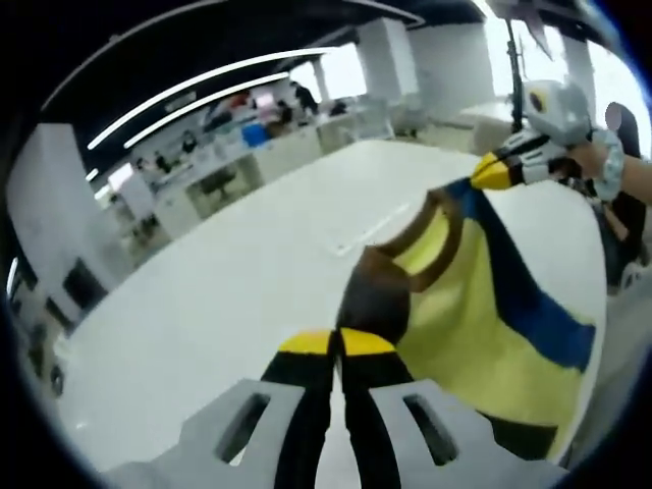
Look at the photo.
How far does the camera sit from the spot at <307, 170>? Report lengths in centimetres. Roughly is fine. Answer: 91
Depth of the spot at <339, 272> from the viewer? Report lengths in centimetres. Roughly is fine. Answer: 41
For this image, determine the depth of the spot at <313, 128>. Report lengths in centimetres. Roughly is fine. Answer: 223
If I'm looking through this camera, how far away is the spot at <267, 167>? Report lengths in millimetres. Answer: 2092
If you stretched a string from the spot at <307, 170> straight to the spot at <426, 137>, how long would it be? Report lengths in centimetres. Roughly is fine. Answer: 343
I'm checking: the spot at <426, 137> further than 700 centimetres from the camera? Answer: no
